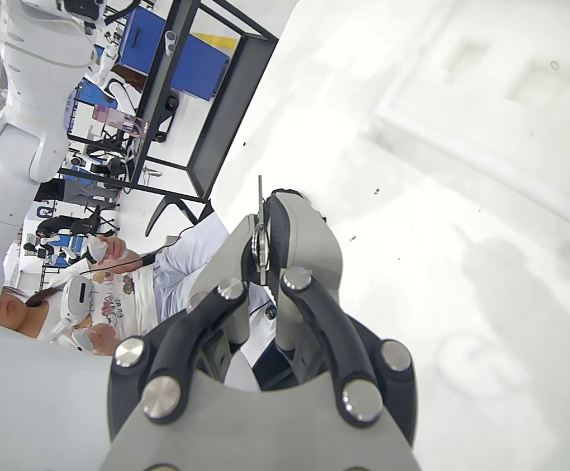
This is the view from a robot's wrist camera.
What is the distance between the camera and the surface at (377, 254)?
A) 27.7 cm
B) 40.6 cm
B
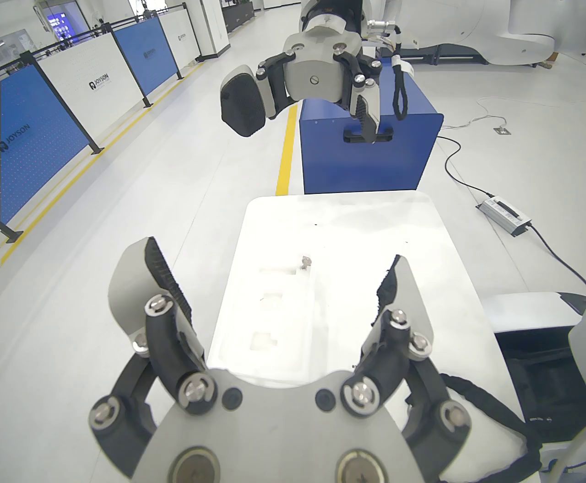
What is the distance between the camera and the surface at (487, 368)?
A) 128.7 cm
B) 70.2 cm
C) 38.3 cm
C
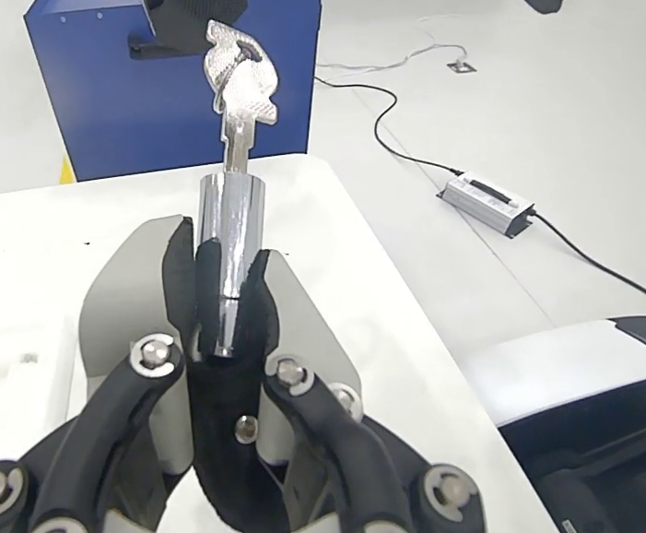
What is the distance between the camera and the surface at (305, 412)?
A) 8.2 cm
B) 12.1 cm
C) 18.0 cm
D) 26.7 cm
A
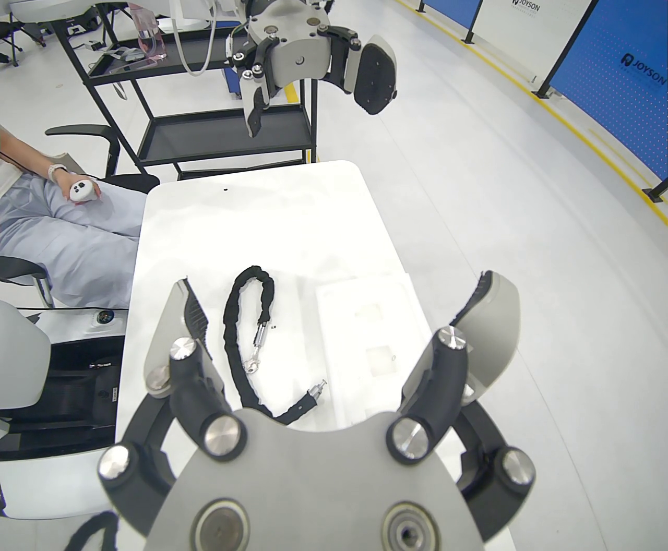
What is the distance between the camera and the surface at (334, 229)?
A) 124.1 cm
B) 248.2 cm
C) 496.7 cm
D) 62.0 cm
D
